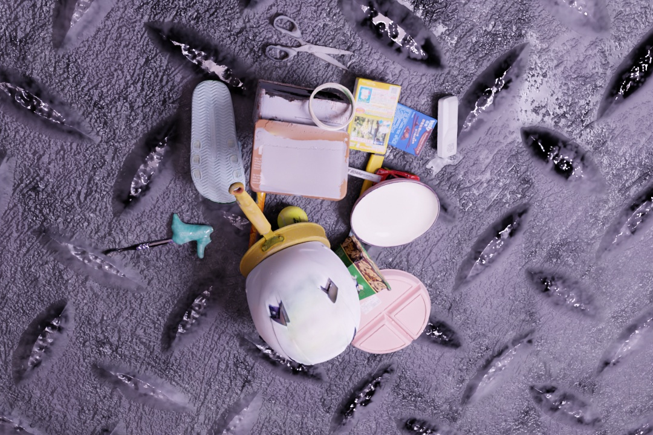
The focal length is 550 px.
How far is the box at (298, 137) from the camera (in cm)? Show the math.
Edges: (327, 82), (328, 200)
Physical size ≈ 22.0 cm
Apparent size = sqrt((328 - 327)^2 + (200 - 82)^2) = 118 px
Distance = focal length * physical size / apparent size = 550 * 22.0 / 118 = 102.5 cm
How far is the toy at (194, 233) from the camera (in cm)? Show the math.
Edges: (171, 226), (211, 240)
Physical size ≈ 9.1 cm
Apparent size = sqrt((211 - 171)^2 + (240 - 226)^2) = 42 px
Distance = focal length * physical size / apparent size = 550 * 9.1 / 42 = 119.2 cm
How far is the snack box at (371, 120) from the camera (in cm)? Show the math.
Edges: (378, 81), (364, 152)
Physical size ≈ 14.4 cm
Apparent size = sqrt((378 - 364)^2 + (152 - 81)^2) = 72 px
Distance = focal length * physical size / apparent size = 550 * 14.4 / 72 = 110.0 cm
